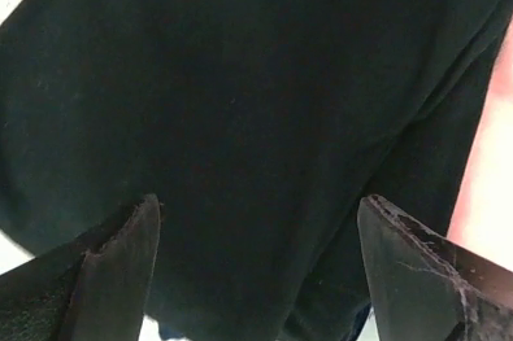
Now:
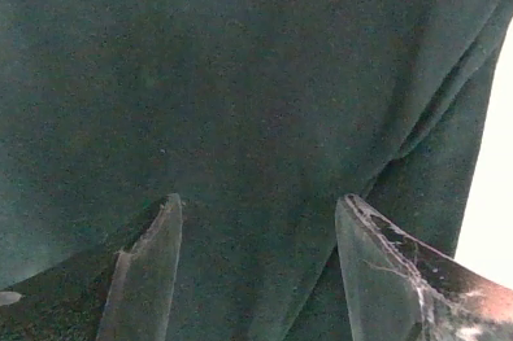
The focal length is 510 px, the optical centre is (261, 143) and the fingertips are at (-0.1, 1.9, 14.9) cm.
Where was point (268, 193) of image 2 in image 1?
[313, 141]
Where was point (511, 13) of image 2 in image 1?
[510, 12]
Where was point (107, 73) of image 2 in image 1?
[195, 36]
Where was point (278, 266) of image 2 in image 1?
[316, 200]
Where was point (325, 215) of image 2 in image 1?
[357, 165]
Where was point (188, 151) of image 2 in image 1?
[253, 104]
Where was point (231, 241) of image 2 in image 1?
[280, 176]
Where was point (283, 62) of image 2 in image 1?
[332, 38]
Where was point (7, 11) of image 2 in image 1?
out of view
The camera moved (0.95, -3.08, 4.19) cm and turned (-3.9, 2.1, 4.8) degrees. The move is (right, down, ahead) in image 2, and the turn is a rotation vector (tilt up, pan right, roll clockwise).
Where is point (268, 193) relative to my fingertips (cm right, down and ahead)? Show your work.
Same point in image 1: (313, 141)
Lens distortion: small
Without the rotation = (313, 141) rotated by (3.9, -2.1, -4.8) degrees = (293, 103)
Disparity in y = 103 - 193 = -90 px
Pixels from centre = 103 - 143 = -40 px
Depth = (focal length · move down - pixels from centre · move ahead) / disparity = (510 · (-3.08) - (-40) · 4.19) / (-90) = (-1570.8 - (-167.6)) / (-90) = -1403.2 / (-90) = 15.6 cm
Right of the camera = (x - centre x) · depth / focal length = (268 - 261) · 15.6 / 510 = 0.2 cm
Down from the camera = (y - centre y) · depth / focal length = (193 - 143) · 15.6 / 510 = 1.5 cm
From the fingertips = (right, down, depth) - fingertips = (0.2, 1.5, 15.6) - (-0.1, 1.9, 14.9) = (0.3, -0.4, 0.7) cm
Between the fingers? maybe
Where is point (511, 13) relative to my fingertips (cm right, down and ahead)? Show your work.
Same point in image 1: (510, 12)
Lens distortion: small
Without the rotation = (510, 12) rotated by (3.9, -2.1, -4.8) degrees = (479, -43)
Disparity in y = -43 - 13 = -56 px
Pixels from centre = -43 - 143 = -186 px
Depth = (focal length · move down - pixels from centre · move ahead) / disparity = (510 · (-3.08) - (-186) · 4.19) / (-56) = (-1570.8 - (-779.34)) / (-56) = -791.46 / (-56) = 14.1 cm
Right of the camera = (x - centre x) · depth / focal length = (511 - 261) · 14.1 / 510 = 6.9 cm
Down from the camera = (y - centre y) · depth / focal length = (13 - 143) · 14.1 / 510 = -3.6 cm
From the fingertips = (right, down, depth) - fingertips = (6.9, -3.6, 14.1) - (-0.1, 1.9, 14.9) = (7.0, -5.5, -0.8) cm
Between the fingers? no
